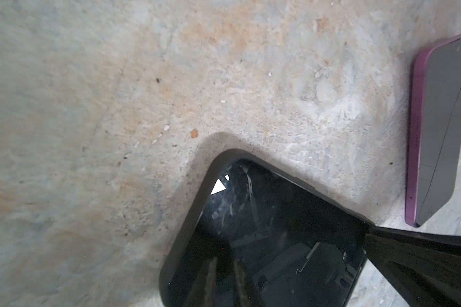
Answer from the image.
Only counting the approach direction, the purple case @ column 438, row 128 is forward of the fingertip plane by 9.8 centimeters.
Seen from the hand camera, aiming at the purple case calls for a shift up.
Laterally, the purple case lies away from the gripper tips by 17.6 centimeters to the right.
